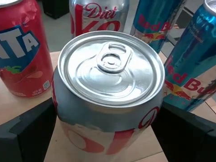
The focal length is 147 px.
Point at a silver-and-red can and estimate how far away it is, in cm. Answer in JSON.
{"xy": [108, 90], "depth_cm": 7.4}
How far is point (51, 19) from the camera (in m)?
2.128
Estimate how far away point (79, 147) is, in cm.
9.8
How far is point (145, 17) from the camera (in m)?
0.181
